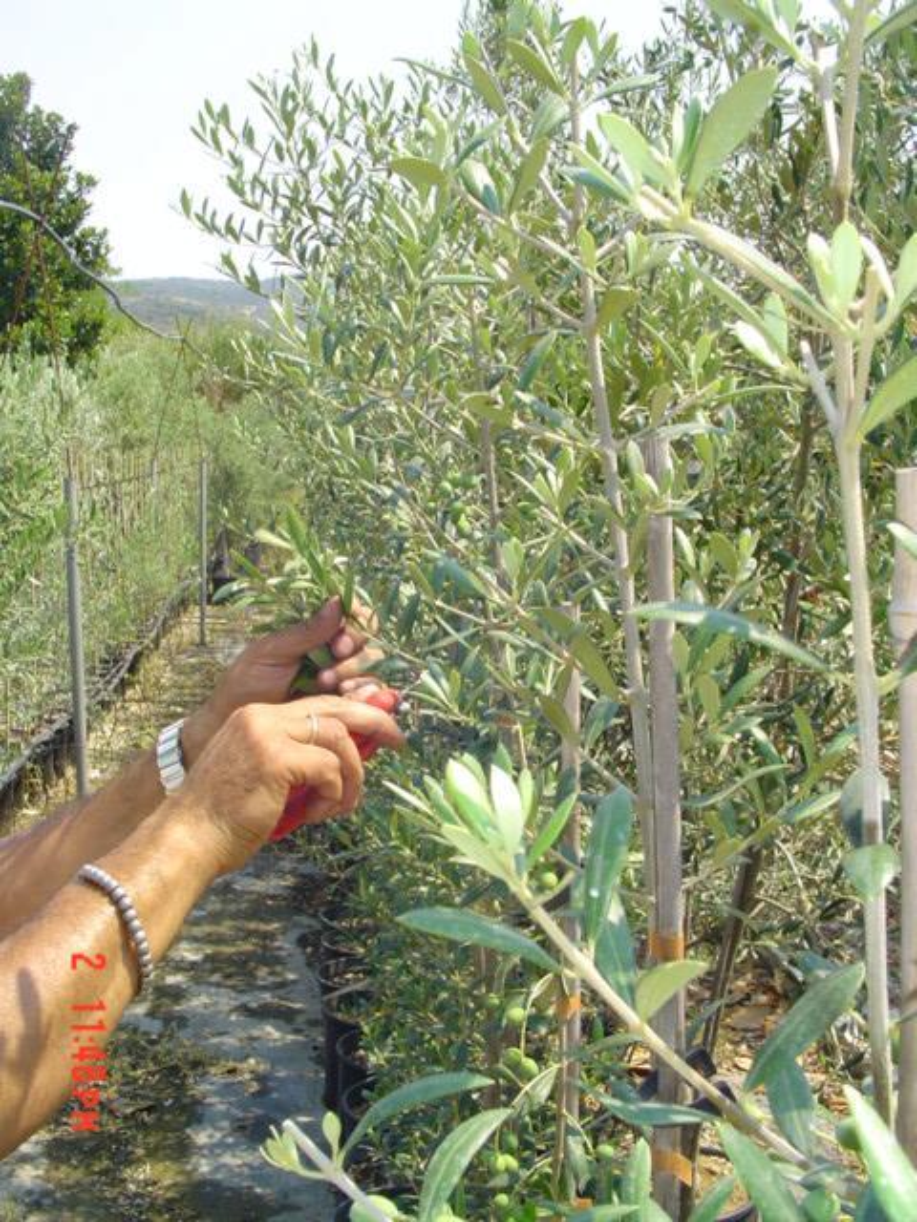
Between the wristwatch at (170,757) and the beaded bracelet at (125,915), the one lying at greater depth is the wristwatch.
